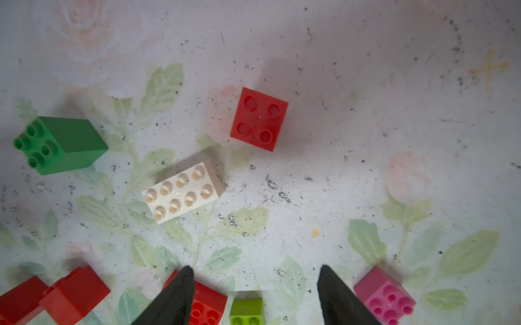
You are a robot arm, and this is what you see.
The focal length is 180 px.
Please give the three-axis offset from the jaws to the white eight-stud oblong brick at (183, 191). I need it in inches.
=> 2.5 inches to the left; 0.1 inches up; 2.7 inches forward.
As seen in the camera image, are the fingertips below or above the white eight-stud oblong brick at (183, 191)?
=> Below.
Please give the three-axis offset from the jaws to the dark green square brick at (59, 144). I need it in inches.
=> 6.1 inches to the left; 1.6 inches up; 2.8 inches forward.
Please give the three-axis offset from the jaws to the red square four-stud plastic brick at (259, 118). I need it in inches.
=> 0.0 inches to the right; 2.4 inches up; 2.3 inches forward.
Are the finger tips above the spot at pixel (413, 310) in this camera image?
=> Yes.
